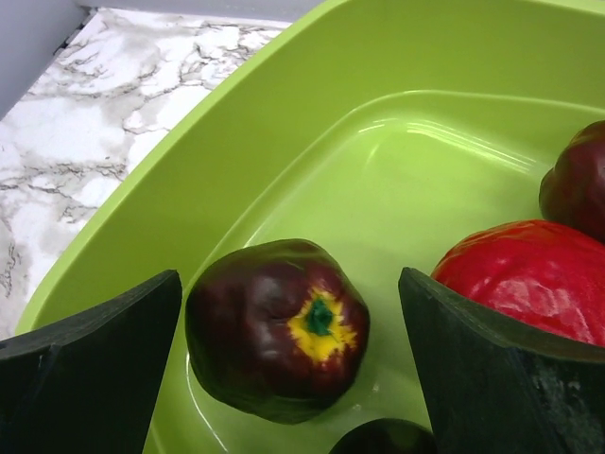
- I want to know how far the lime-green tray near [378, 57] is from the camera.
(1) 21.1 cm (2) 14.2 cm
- 1
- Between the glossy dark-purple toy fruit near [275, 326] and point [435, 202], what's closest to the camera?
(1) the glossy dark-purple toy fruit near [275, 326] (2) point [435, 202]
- 1
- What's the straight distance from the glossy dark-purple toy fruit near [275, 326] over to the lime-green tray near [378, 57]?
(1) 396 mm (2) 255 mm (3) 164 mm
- 3
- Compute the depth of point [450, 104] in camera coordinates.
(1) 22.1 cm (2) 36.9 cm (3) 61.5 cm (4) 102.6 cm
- 1
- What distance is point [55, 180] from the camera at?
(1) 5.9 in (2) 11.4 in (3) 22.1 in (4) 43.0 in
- 2
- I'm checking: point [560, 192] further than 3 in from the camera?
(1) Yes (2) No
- 1
